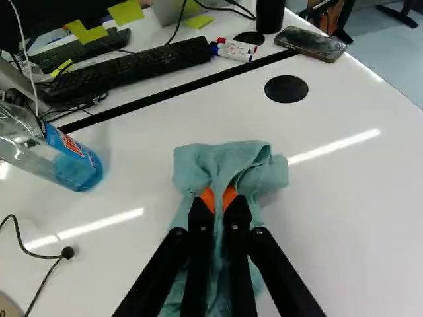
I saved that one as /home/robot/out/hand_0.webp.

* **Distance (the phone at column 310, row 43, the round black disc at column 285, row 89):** 16.6 cm.
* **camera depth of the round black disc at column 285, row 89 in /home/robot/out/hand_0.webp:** 33.9 cm.
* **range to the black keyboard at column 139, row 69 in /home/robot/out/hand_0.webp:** 39.9 cm.
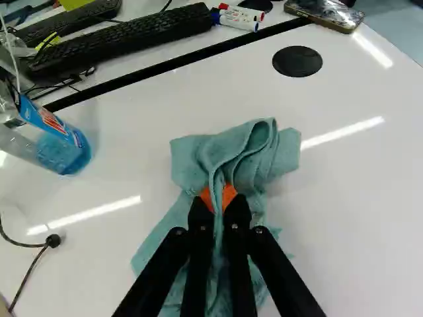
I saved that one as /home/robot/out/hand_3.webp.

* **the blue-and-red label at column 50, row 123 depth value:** 21.5 cm.
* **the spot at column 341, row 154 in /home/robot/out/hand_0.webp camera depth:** 25.6 cm.
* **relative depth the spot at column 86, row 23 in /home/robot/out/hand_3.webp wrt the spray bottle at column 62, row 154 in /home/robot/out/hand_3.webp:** 22.8 cm.
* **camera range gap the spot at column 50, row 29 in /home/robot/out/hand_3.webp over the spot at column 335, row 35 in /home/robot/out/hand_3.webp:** 14.6 cm.
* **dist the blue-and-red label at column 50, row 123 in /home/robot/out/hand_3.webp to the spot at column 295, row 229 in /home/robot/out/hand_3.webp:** 35.3 cm.
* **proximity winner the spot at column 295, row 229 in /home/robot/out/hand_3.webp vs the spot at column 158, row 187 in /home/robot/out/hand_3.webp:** The spot at column 295, row 229 in /home/robot/out/hand_3.webp.
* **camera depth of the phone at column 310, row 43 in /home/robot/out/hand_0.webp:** 38.2 cm.
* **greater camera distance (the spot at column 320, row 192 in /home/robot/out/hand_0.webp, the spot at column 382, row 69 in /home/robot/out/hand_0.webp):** The spot at column 382, row 69 in /home/robot/out/hand_0.webp.
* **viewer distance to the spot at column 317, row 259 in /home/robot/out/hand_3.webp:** 17.2 cm.
